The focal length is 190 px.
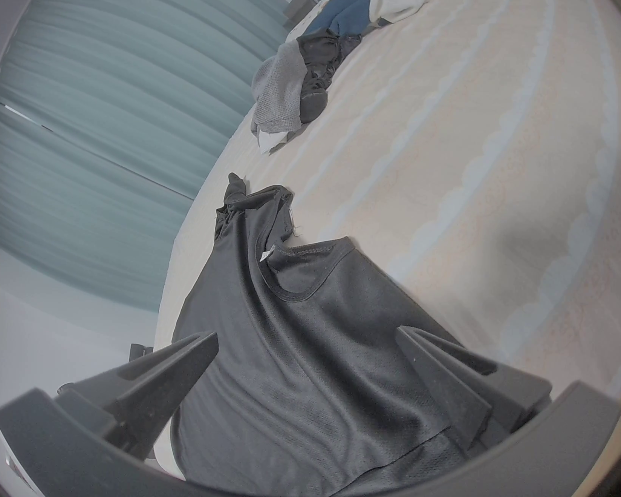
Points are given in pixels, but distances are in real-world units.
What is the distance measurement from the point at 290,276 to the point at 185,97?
157.3cm

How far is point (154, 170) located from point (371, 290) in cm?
176.0

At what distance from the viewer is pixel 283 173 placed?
29.3 cm

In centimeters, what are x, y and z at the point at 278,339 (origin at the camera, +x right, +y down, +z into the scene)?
(-3.0, 8.7, 17.7)

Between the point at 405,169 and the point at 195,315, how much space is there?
17.81 inches

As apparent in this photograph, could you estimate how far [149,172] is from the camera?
3.878 feet

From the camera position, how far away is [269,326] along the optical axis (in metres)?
0.19

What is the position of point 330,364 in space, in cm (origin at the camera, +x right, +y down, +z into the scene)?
(1.5, 8.5, 13.1)

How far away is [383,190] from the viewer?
155 millimetres

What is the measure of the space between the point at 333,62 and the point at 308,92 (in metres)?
0.14

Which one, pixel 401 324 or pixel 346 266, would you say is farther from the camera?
pixel 346 266

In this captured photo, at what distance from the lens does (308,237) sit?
20.2 centimetres

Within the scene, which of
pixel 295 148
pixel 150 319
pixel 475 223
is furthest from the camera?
pixel 150 319

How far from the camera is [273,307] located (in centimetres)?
18.7

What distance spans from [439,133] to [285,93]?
25.3 centimetres

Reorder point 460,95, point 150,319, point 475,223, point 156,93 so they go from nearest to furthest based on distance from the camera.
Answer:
point 475,223
point 460,95
point 156,93
point 150,319

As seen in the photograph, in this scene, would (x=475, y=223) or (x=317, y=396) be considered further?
(x=317, y=396)

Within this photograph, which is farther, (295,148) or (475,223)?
(295,148)

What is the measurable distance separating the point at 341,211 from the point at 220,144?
149.3 cm

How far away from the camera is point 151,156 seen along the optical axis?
1.12 m

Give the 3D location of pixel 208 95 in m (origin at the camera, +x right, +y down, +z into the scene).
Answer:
(-0.709, -1.068, 1.028)

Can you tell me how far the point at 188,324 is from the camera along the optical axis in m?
0.39

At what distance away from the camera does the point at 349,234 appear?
0.544 ft
